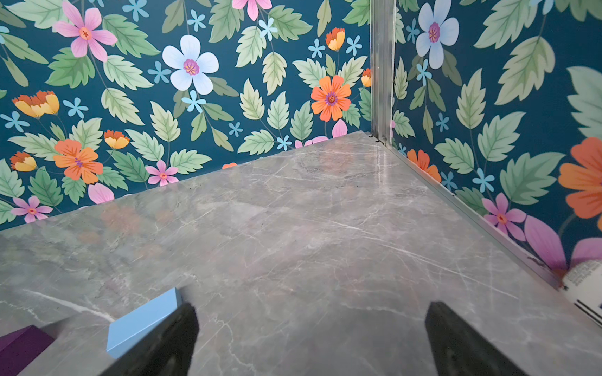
Is point (107, 77) nearer the camera than point (253, 258), or is it the reverse?
Answer: point (253, 258)
How far do you reckon point (253, 258) is from point (107, 77), in millimeters? A rough figure will do. Just the number.
Answer: 375
Tell me how much more distant point (220, 151) is than point (472, 284). I need it in millimeters. A rough figure will do. Just the number.
Answer: 258
What depth would a depth sensor at the camera report for point (448, 238), in millimeters? A rough figure will do. Just the number.
Answer: 265
Between point (231, 332) and point (233, 135), which is at greater depth?
Answer: point (233, 135)
How far from point (220, 151) is point (233, 135), in millimeters? A rough figure will do. Just the number.
Answer: 43
